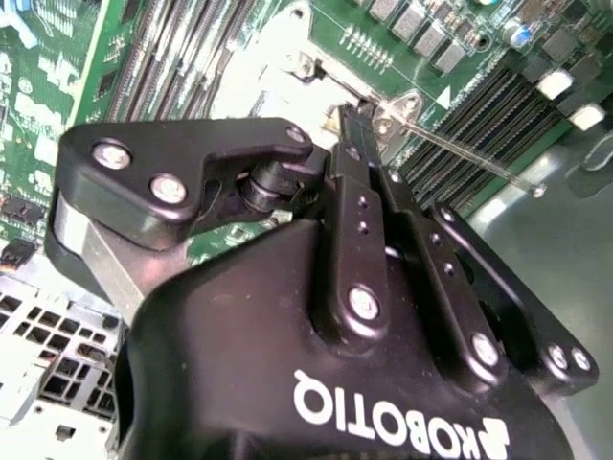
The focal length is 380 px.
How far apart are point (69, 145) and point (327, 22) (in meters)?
0.104

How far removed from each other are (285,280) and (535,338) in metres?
0.069

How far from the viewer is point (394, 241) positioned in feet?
0.363

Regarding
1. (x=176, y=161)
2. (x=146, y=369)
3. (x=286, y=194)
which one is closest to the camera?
(x=146, y=369)

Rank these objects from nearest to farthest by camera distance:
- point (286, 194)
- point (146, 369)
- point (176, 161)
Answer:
1. point (146, 369)
2. point (176, 161)
3. point (286, 194)

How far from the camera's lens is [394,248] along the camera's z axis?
107mm

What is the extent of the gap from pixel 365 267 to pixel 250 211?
59mm

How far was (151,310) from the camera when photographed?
0.212ft

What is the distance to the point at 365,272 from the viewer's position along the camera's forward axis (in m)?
0.080

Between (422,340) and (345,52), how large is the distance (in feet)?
0.366

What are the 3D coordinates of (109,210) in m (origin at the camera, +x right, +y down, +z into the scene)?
(-0.040, -0.003, 0.077)

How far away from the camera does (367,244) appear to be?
0.287 feet

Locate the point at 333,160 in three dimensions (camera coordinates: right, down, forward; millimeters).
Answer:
(9, -21, 121)

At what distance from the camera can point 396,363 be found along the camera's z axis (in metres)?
0.075

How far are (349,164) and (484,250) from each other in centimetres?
5.0

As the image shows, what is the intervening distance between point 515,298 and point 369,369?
6.0cm

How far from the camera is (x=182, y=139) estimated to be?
0.094 m

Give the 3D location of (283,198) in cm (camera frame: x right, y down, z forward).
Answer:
(-0.7, -0.9, 12.8)

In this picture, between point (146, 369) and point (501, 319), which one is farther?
point (501, 319)

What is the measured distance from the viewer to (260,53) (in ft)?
0.479

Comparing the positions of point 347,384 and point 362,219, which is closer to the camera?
point 347,384

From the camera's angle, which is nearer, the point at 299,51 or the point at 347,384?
the point at 347,384

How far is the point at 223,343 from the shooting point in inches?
2.41
